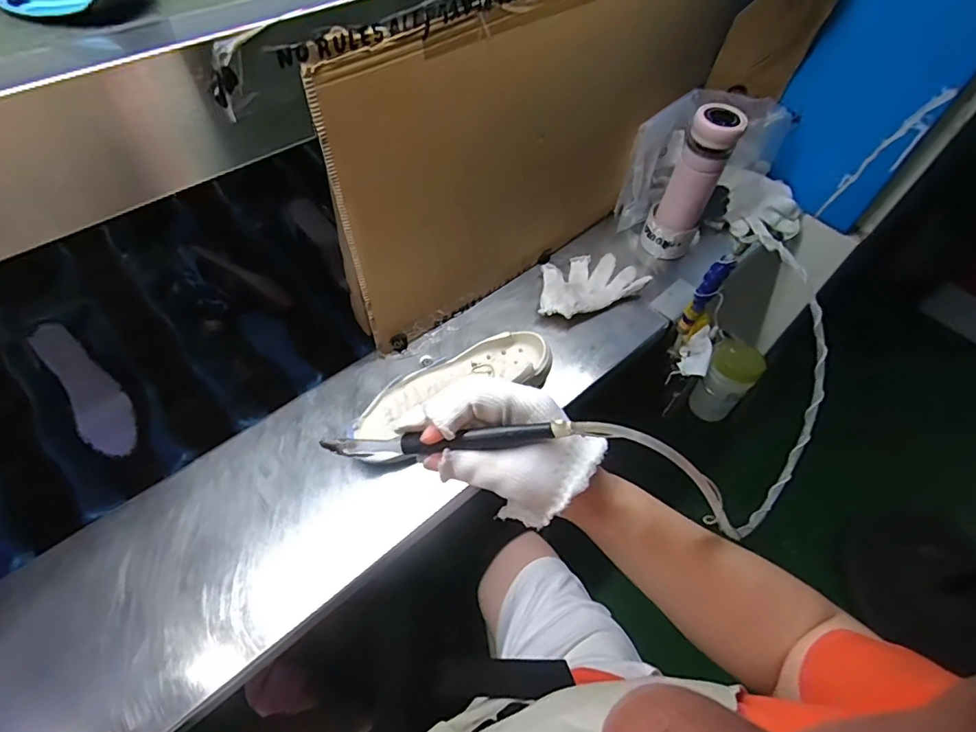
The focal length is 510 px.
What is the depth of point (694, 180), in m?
0.73
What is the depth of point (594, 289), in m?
0.78
